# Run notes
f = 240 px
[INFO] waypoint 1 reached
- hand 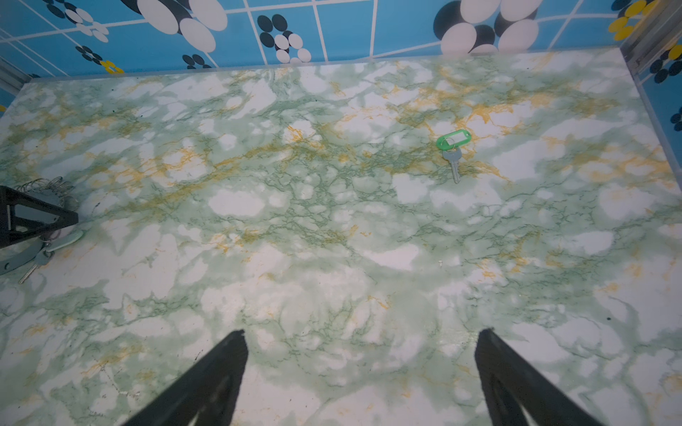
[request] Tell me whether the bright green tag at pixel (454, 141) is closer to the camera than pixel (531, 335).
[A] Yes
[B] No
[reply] B
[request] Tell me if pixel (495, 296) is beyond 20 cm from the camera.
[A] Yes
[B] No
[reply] A
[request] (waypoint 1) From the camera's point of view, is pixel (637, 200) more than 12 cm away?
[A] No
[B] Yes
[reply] B
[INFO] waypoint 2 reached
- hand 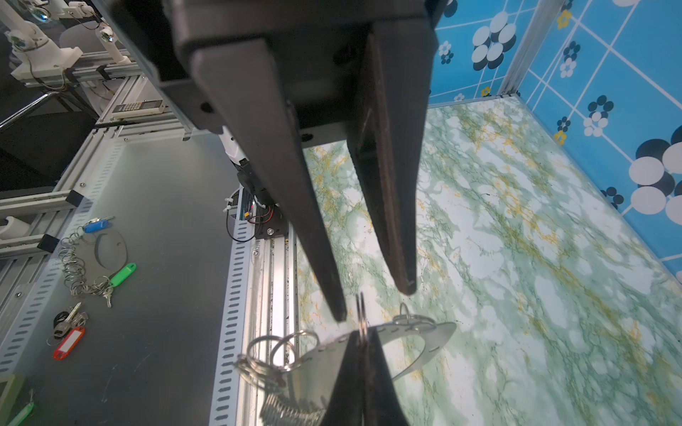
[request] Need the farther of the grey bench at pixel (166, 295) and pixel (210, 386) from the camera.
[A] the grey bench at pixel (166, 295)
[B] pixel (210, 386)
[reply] A
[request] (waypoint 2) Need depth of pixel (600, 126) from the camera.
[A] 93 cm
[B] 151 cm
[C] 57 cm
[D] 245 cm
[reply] C
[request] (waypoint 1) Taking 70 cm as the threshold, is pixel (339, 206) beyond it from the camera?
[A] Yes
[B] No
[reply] B
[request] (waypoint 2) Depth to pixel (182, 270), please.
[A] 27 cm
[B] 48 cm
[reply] B
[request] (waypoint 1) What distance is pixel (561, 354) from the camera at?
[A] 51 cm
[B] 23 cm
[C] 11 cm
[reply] B
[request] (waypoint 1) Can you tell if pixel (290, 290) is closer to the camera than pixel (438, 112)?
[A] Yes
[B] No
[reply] A
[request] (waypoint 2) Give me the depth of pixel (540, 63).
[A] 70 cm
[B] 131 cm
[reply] A
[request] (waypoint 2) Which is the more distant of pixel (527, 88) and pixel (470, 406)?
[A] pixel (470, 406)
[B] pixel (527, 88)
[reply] B
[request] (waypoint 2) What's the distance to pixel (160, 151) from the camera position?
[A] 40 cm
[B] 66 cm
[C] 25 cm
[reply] B
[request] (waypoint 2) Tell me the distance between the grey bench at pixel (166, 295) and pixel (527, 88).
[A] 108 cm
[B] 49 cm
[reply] A
